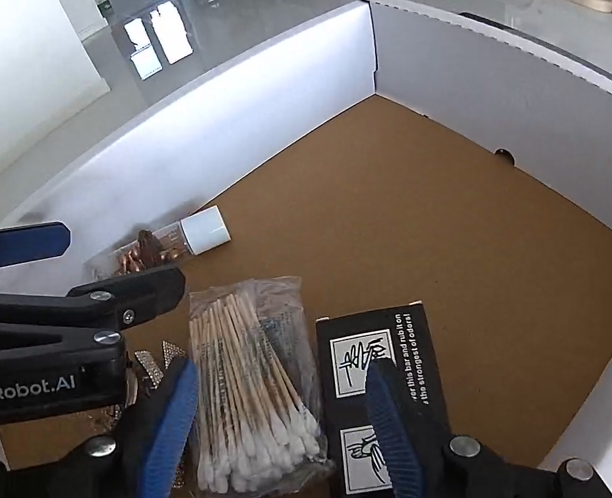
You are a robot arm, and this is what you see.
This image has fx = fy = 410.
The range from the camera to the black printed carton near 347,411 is 18.3 cm.
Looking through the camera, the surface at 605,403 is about 17.1 cm away.
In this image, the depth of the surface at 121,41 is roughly 224.9 cm.
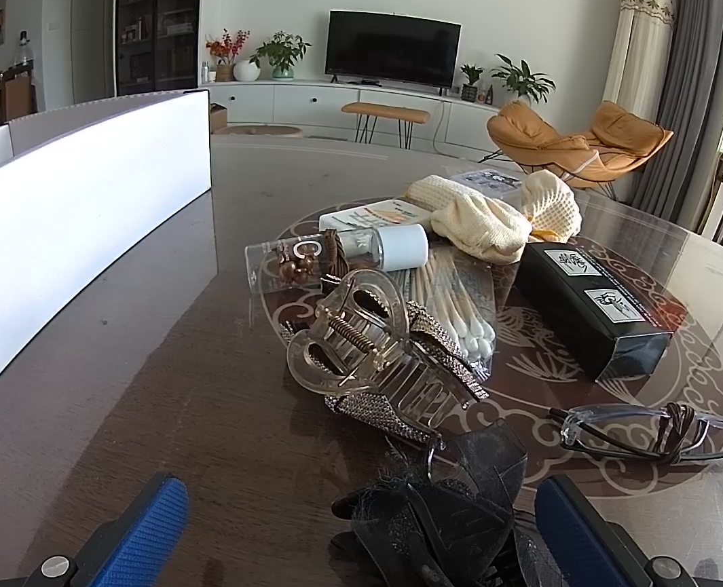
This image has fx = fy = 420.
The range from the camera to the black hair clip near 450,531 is 10.3 cm.
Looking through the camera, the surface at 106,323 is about 21.0 cm away.
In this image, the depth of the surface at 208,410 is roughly 16.8 cm.
